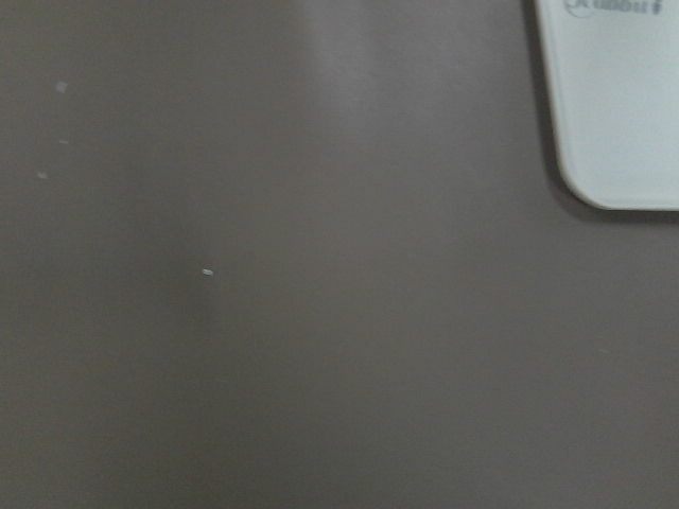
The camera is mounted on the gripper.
Q1. depth of the point at (117,350)
(a) 45.2 centimetres (b) 28.3 centimetres
A1. b

Q2. which is nearer, the point at (396,449) or the point at (647,50)
(a) the point at (396,449) (b) the point at (647,50)
A2. a

Q3. Say which is nearer to the lens: the point at (545,316) or the point at (91,277).
(a) the point at (545,316) (b) the point at (91,277)
A3. b

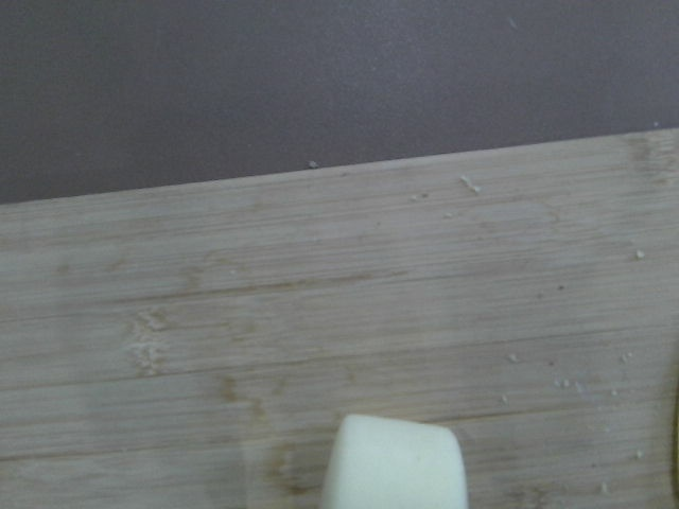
Q4. depth of the point at (533,260)
(a) 26.1 centimetres (b) 15.9 centimetres (c) 9.7 centimetres
A4. b

Q5. which is nearer, the point at (440,421) or the point at (327,76)
(a) the point at (440,421) (b) the point at (327,76)
A5. a

Q6. Say which is nearer to the lens: the point at (526,416) or the point at (574,49).
(a) the point at (574,49) (b) the point at (526,416)
A6. b

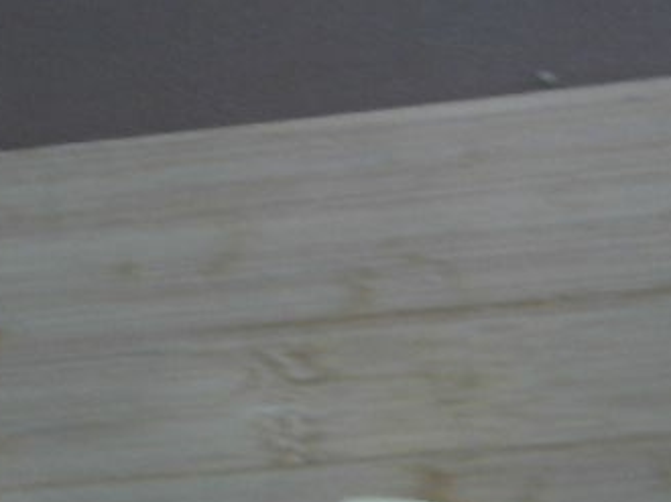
Q7. depth of the point at (580,204)
(a) 17.3 centimetres (b) 57.1 centimetres (c) 31.5 centimetres
A7. a

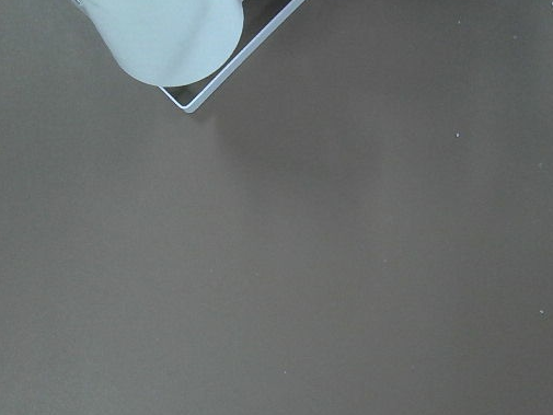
Q8. depth of the point at (396,148)
(a) 18.7 centimetres (b) 35.3 centimetres (c) 9.9 centimetres
A8. b

